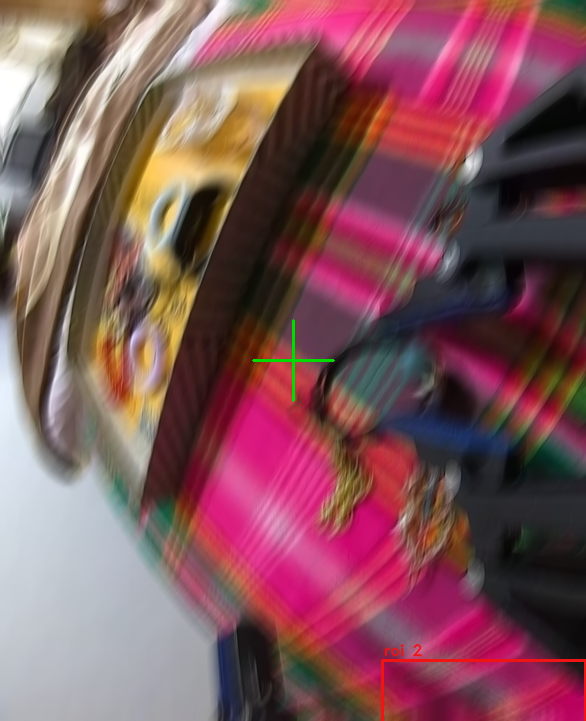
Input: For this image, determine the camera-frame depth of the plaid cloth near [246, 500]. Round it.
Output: roughly 18 centimetres
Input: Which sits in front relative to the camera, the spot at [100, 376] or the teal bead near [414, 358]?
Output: the teal bead near [414, 358]
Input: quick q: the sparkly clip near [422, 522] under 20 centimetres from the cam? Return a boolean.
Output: true
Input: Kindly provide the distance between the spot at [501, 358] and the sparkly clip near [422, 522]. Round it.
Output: roughly 7 centimetres
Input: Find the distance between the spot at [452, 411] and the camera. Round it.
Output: roughly 11 centimetres
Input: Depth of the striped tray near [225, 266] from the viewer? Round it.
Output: roughly 15 centimetres
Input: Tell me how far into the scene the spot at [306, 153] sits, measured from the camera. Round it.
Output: roughly 15 centimetres
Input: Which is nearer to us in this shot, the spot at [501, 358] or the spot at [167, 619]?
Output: the spot at [501, 358]
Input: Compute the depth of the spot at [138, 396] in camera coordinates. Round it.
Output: roughly 26 centimetres
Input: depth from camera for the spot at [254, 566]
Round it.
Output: roughly 18 centimetres
